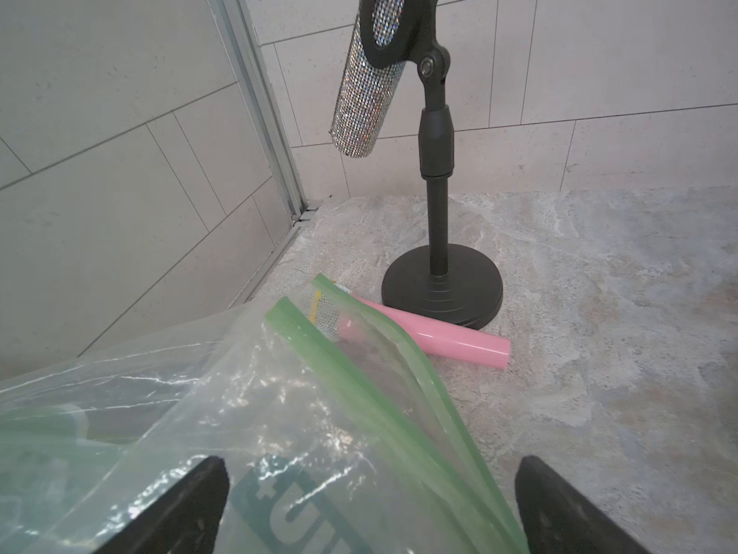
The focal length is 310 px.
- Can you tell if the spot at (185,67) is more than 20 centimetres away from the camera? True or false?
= True.
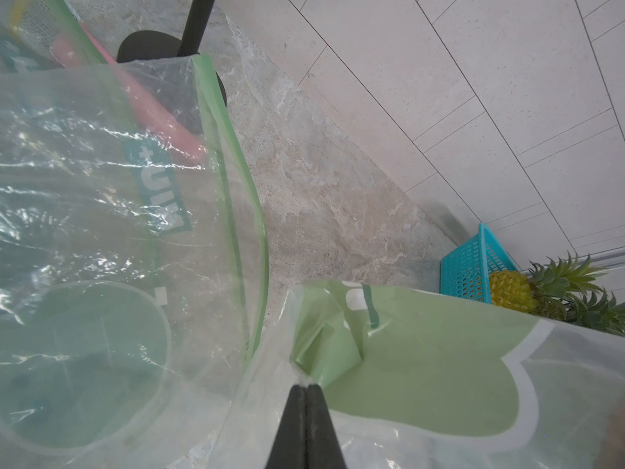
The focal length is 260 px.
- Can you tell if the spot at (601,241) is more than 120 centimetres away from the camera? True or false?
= False.
